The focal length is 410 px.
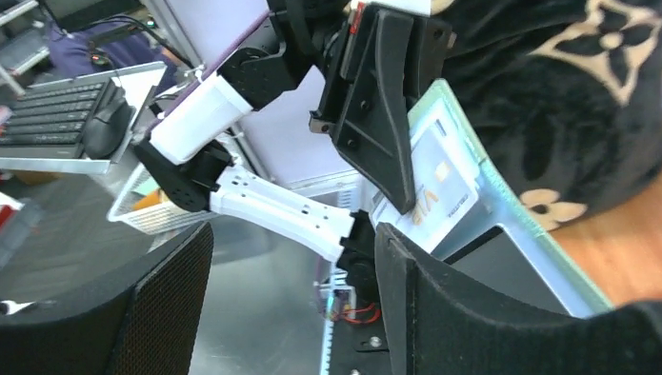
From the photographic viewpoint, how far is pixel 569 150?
0.516 m

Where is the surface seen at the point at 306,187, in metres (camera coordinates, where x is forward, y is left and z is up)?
(0.901, 0.055, -0.001)

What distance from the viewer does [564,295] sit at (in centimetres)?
18.4

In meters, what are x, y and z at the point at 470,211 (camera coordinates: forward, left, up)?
(0.212, -0.070, -0.012)

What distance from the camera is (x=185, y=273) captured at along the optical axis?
0.367 ft

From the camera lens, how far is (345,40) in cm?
26.9

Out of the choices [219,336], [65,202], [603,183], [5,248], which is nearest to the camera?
[603,183]

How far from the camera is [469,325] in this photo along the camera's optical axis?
0.208 ft

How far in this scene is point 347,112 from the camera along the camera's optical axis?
10.98 inches

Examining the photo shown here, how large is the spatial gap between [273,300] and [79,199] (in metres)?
3.130

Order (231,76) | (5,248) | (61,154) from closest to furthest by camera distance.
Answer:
(231,76) → (61,154) → (5,248)

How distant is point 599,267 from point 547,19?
1.112ft

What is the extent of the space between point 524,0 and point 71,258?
114.73 inches

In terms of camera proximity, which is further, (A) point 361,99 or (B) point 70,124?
(B) point 70,124

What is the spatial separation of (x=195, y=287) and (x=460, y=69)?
0.463 meters

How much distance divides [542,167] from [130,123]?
1.843 ft

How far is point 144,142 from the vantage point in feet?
1.665

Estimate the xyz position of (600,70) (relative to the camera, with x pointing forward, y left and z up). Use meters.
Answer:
(0.459, -0.296, 0.129)

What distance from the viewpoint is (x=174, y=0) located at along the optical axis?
2.158 ft

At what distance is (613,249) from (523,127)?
0.746 ft

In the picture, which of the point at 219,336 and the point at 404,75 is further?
the point at 219,336

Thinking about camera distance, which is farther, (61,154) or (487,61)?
(61,154)

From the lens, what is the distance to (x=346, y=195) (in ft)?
2.755
